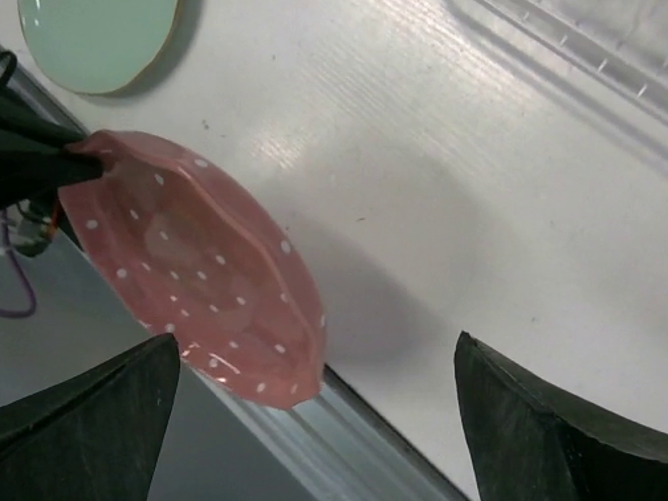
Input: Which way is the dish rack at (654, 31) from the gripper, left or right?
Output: right
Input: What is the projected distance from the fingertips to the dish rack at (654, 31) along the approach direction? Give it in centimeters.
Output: 23.6
